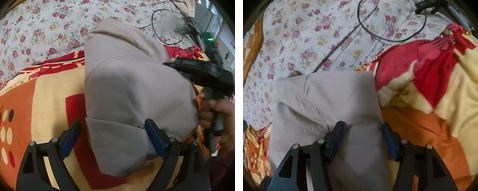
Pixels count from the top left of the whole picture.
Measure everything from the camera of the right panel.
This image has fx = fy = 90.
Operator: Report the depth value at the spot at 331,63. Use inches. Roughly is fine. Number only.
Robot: 8
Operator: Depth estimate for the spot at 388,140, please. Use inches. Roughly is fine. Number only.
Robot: 3
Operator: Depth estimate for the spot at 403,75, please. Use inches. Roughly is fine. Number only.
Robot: 5
